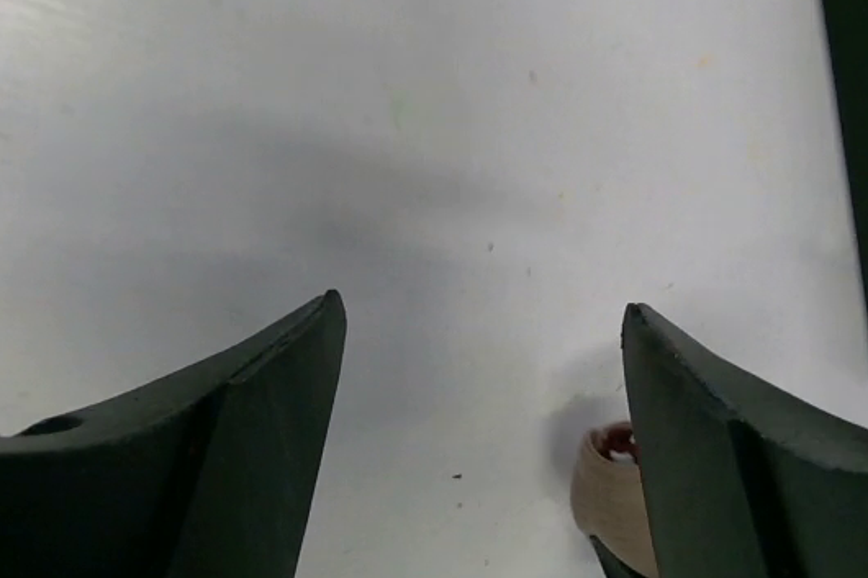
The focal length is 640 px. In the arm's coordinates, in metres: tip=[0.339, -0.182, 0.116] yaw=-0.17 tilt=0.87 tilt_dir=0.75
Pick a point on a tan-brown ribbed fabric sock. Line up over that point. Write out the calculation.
Tan-brown ribbed fabric sock: pixel (606, 500)
Going straight down, the gripper lands at: (319, 229)
Error right in the image ≈ 0.096 m
Error up in the image ≈ -0.117 m
Image right, in the arm's axes = (cos(yaw), sin(yaw)) = (cos(-0.17), sin(-0.17)) = (0.986, -0.169)
Image up, in the arm's axes = (-sin(yaw), cos(yaw)) = (0.169, 0.986)
Move = error right × image right + error up × image up = 0.096 × (0.986, -0.169) + (-0.117) × (0.169, 0.986) = (0.075, -0.132) m
New position = tip + move = (0.339, -0.182) + (0.075, -0.132) = (0.414, -0.314) m
Length of the move = √(0.075² + (-0.132)²) = 0.152 m
Already lined up (within 0.02 m)? 0.152 ≥ 0.02, so no
